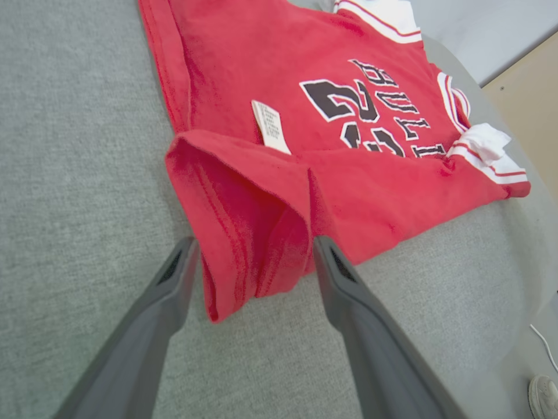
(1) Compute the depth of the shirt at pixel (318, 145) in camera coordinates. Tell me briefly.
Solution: Somewhere near 19.4 centimeters.
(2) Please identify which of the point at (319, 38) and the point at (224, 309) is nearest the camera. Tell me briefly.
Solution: The closer one is the point at (224, 309).
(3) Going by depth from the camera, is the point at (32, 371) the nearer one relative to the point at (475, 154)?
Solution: yes
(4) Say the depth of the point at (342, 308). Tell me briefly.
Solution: 8.0 centimeters, roughly.
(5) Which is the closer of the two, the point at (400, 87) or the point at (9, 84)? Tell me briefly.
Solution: The point at (9, 84) is nearer the lens.
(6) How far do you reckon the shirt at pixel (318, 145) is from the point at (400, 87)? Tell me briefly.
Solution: They're about 16.8 centimeters apart.
